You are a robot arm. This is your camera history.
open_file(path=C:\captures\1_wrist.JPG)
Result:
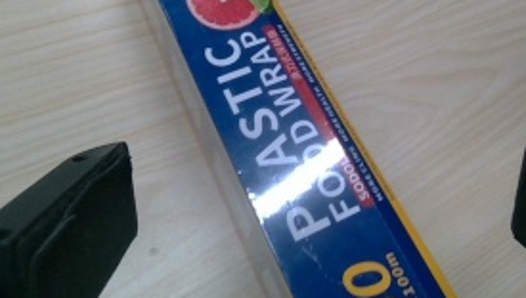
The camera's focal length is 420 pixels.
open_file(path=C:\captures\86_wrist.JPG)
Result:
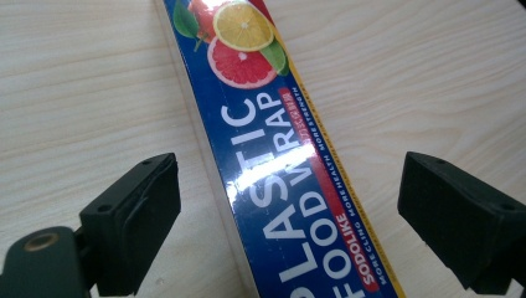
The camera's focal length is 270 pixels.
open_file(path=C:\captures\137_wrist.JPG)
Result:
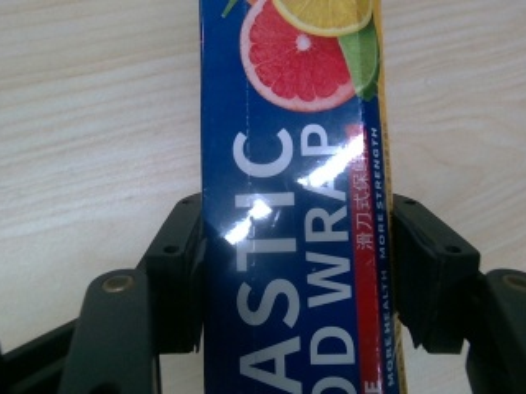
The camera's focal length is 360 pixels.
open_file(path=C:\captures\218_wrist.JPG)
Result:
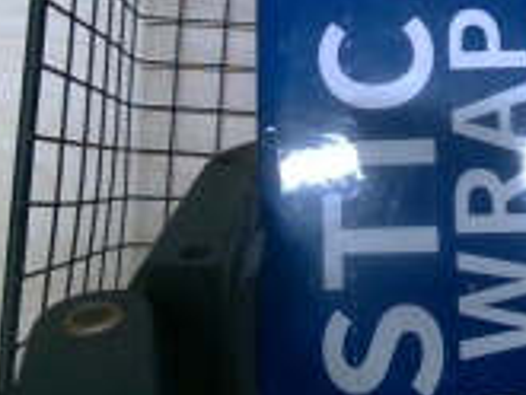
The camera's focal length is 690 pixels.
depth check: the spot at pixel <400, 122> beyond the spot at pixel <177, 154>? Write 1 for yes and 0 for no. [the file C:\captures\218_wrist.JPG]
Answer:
0
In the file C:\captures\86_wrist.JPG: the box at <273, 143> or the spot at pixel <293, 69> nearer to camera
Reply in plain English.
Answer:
Checking the box at <273, 143> against the spot at pixel <293, 69>, the one with less depth is the box at <273, 143>.
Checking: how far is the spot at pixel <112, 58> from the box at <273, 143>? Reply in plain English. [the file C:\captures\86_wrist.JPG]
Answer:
In the real scene, the spot at pixel <112, 58> and the box at <273, 143> are separated by 128 mm, point to point.
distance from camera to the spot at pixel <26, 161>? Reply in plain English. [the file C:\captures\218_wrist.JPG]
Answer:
The spot at pixel <26, 161> sits 133 mm from the camera.
